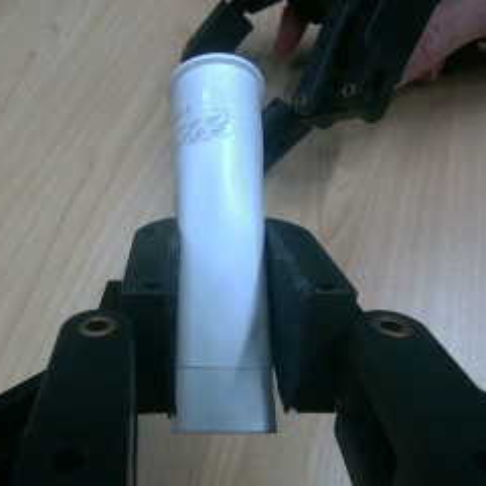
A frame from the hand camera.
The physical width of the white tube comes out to 0.7 inches.
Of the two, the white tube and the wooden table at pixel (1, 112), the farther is the wooden table.
